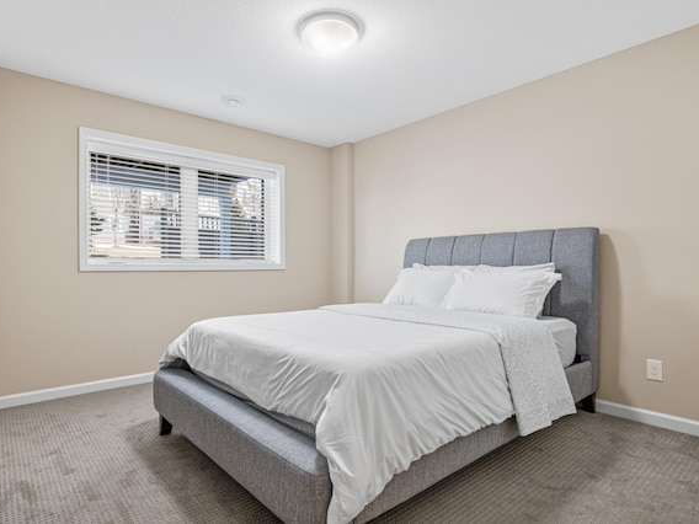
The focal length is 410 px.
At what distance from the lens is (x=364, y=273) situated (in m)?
4.59

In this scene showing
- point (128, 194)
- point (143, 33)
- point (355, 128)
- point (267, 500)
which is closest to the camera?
point (267, 500)

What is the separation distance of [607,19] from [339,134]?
101 inches

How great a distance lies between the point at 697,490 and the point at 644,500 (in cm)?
30

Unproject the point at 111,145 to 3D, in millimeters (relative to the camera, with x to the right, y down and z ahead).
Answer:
(-1981, -967, 3318)

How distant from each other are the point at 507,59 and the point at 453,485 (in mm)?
2648

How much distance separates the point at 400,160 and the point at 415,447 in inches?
126

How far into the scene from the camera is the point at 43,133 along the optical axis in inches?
117

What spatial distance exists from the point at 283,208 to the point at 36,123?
223cm

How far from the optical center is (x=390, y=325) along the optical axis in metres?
2.30

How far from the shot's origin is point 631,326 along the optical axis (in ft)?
8.87

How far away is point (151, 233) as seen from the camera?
11.7 ft

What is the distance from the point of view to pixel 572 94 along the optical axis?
296cm

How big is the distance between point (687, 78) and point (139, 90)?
3.77 meters

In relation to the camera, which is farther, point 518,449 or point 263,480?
point 518,449

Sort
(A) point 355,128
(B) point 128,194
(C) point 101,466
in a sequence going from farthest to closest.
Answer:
(A) point 355,128 → (B) point 128,194 → (C) point 101,466

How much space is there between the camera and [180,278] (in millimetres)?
3678

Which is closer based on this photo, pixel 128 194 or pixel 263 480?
pixel 263 480

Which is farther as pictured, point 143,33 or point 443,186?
point 443,186

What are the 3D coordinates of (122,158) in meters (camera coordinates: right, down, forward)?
(-1.94, -0.89, 3.40)

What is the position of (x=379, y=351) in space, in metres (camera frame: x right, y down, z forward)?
(0.12, 0.36, 1.64)

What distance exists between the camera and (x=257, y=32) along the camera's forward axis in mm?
2430

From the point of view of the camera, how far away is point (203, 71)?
9.55 feet
